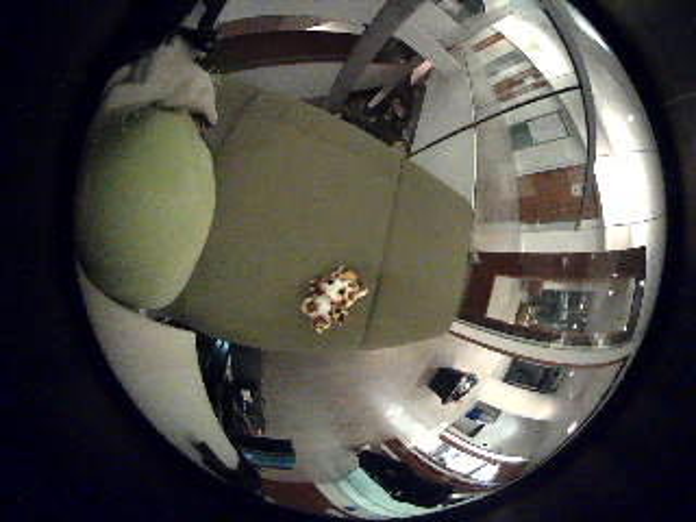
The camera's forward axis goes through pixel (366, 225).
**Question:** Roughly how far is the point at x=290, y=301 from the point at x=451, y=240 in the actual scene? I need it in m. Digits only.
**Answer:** 0.703

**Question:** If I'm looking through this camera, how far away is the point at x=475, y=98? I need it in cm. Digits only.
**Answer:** 228.7

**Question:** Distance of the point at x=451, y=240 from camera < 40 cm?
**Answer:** no

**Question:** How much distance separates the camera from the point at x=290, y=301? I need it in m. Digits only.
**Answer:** 0.379

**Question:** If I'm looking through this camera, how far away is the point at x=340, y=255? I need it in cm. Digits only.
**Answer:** 45.7

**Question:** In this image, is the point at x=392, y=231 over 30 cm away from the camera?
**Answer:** yes

